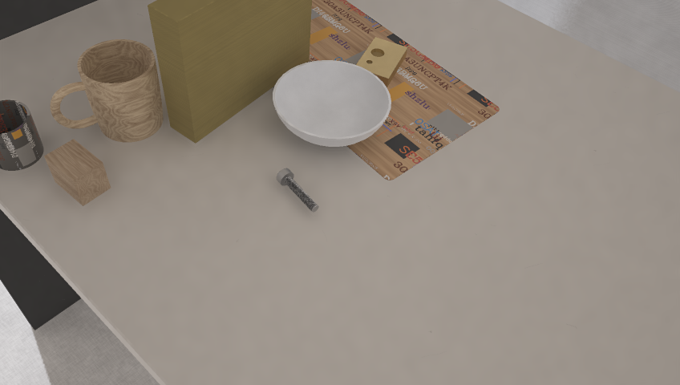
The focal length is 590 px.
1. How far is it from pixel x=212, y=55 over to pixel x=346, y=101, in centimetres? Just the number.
20
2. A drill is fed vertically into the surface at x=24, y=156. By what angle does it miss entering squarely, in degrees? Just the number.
88
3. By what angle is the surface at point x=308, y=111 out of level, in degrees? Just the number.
3
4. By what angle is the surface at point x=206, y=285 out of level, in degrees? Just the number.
0
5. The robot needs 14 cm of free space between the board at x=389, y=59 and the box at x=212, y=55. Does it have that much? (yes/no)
No
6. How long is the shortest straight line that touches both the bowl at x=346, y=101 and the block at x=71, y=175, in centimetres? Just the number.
20
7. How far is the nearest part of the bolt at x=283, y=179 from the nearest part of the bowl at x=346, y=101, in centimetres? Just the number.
4
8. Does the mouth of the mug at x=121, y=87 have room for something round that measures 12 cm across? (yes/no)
No
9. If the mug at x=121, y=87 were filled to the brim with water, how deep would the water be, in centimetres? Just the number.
9
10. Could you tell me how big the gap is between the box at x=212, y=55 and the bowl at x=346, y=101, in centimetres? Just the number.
3
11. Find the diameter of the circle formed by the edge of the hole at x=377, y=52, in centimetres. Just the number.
2
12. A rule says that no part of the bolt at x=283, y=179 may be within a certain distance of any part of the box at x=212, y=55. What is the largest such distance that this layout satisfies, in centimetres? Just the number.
11
